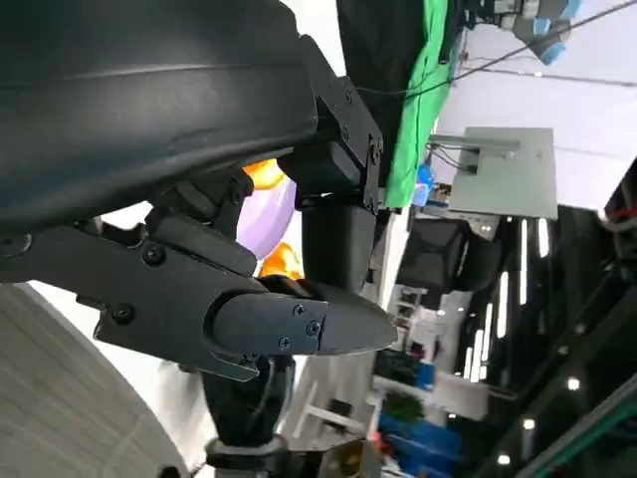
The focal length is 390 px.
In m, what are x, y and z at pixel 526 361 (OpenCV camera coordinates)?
(2.600, 1.570, 5.001)

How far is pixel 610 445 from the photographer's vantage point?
121.81 inches

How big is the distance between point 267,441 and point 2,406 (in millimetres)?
1041

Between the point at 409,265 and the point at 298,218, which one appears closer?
the point at 298,218

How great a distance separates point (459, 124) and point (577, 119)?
0.601 m

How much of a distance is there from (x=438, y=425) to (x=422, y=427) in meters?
0.222

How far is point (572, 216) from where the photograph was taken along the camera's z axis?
4912mm

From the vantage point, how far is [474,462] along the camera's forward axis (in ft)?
16.794

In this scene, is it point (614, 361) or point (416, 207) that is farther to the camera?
point (614, 361)

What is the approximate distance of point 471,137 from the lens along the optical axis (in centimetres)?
157.1

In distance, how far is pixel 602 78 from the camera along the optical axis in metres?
1.893

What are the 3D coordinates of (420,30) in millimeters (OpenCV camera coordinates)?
(193, -421, 776)

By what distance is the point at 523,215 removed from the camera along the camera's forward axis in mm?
1303

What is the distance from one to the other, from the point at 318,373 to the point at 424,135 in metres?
2.990

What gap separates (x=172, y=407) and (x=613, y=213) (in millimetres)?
5422

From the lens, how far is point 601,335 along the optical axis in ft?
11.893

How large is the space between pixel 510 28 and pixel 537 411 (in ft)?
14.079

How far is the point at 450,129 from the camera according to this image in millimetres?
2339

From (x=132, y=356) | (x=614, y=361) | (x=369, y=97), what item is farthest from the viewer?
(x=614, y=361)

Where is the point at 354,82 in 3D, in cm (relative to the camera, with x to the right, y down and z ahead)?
(7.1, -36.4, 89.6)

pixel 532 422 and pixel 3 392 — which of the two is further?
pixel 532 422

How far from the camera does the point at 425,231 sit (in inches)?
84.73

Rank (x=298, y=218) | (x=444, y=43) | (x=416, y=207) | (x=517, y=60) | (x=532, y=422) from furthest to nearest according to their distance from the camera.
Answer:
(x=532, y=422)
(x=517, y=60)
(x=416, y=207)
(x=444, y=43)
(x=298, y=218)
